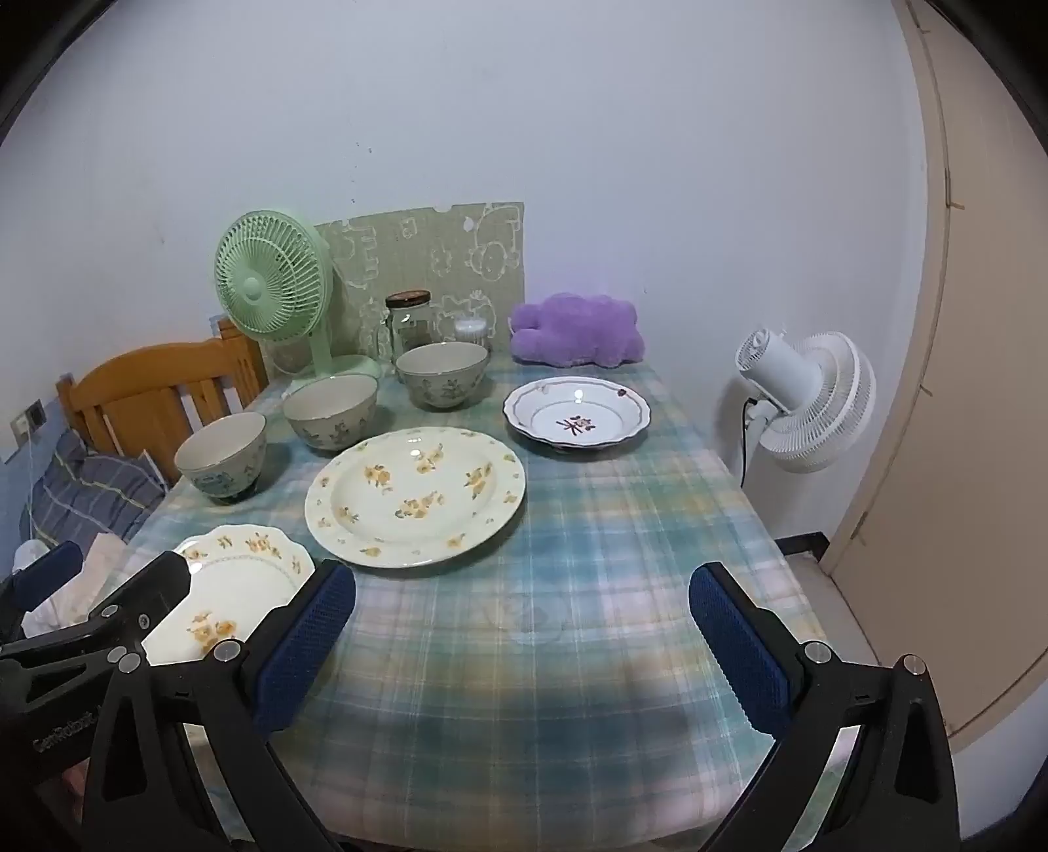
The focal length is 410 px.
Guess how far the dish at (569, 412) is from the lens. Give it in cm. ~52.3 centimetres
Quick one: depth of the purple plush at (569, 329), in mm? ~642 millimetres
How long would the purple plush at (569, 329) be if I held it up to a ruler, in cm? ~21.7 centimetres
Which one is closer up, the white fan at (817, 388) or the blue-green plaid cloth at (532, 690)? the blue-green plaid cloth
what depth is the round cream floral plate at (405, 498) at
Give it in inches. ~15.2 inches
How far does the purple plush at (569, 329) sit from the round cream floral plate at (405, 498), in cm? ~40.3 centimetres
